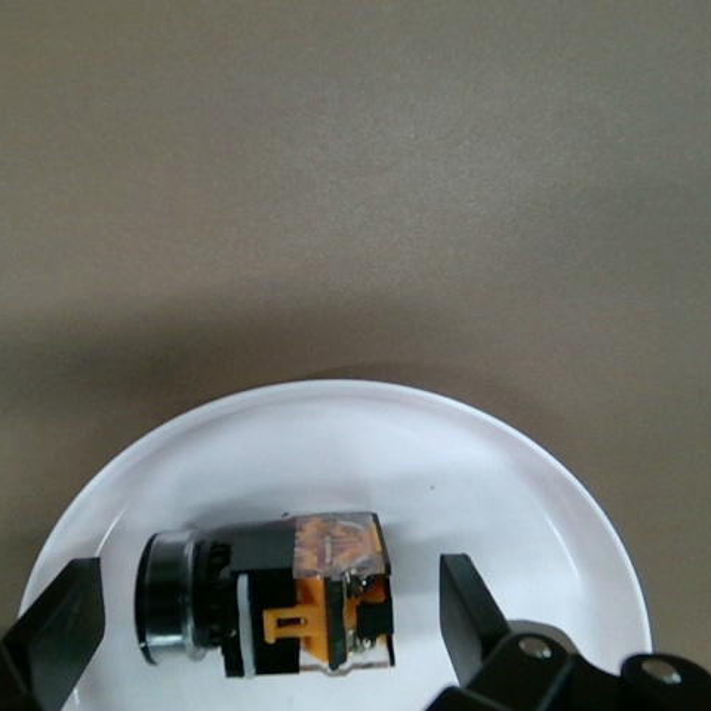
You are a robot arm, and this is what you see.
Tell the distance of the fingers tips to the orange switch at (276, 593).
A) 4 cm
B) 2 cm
B
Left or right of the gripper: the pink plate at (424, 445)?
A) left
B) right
B
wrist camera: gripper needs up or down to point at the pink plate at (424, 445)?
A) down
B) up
B
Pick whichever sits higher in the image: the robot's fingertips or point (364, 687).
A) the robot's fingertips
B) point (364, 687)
A
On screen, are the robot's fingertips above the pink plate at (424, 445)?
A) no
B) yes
A
